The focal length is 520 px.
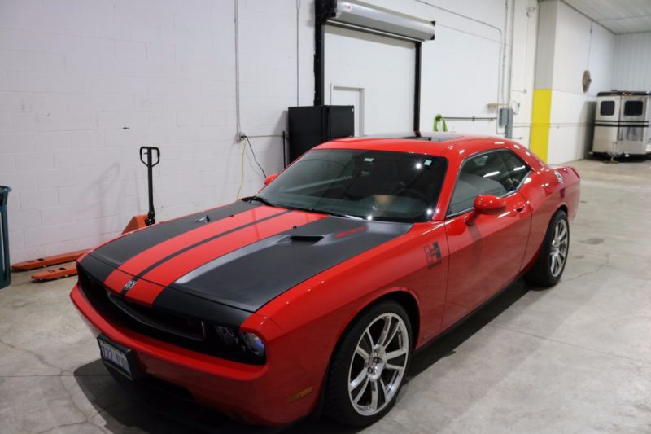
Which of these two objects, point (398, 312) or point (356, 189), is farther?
point (356, 189)

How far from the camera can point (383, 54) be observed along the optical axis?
8469 millimetres

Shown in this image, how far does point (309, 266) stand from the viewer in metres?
2.12

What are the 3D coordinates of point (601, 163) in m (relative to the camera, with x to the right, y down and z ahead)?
(8.45, -1.64, 15.75)

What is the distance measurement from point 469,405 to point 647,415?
0.80 metres

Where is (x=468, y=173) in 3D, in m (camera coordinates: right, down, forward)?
(0.86, -0.26, 3.09)

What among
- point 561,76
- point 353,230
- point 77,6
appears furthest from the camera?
point 561,76

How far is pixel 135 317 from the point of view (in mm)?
2096

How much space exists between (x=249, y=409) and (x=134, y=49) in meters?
4.64

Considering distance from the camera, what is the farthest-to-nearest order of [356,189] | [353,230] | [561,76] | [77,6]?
[561,76] → [77,6] → [356,189] → [353,230]

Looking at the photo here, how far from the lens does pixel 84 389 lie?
264 cm

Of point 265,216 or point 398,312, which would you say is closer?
point 398,312

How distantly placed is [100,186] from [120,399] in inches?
130

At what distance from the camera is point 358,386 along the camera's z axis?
2.21 metres

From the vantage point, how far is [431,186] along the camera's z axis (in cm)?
284

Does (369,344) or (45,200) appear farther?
(45,200)

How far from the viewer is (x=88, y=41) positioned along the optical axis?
16.5 ft

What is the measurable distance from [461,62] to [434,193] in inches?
341

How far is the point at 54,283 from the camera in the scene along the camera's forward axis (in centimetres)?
440

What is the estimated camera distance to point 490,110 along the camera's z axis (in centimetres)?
1206

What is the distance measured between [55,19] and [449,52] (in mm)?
7413

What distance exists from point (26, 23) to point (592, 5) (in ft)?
48.0

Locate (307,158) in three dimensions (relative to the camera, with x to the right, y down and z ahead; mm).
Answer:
(-126, -404, 3549)
